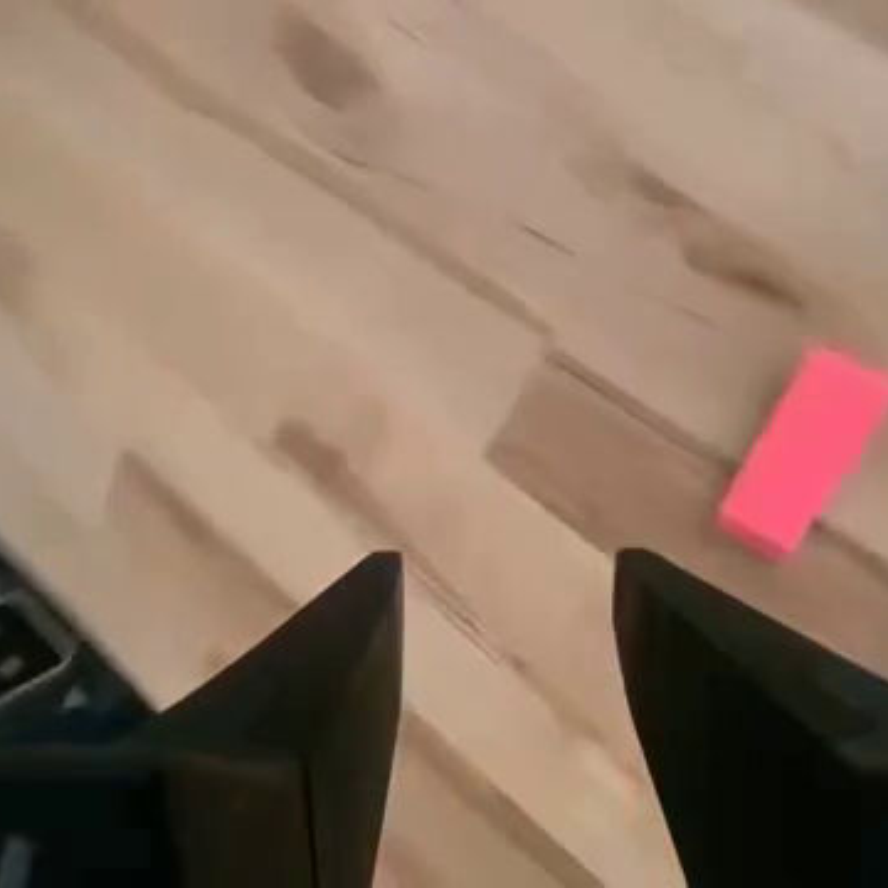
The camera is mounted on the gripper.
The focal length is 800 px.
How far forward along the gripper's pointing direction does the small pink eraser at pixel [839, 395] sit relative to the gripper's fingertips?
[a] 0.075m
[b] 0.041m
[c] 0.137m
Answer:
[a]
